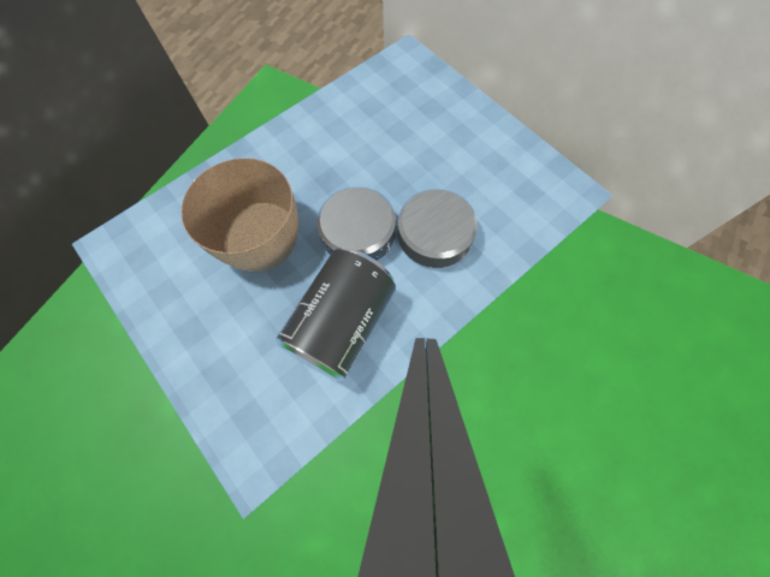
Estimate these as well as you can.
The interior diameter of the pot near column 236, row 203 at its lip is 4.2in.
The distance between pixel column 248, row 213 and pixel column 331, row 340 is 8.4in.
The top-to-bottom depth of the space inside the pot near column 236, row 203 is 2.6in.
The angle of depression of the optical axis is 69°.
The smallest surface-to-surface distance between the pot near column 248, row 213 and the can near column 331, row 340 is 1.9in.
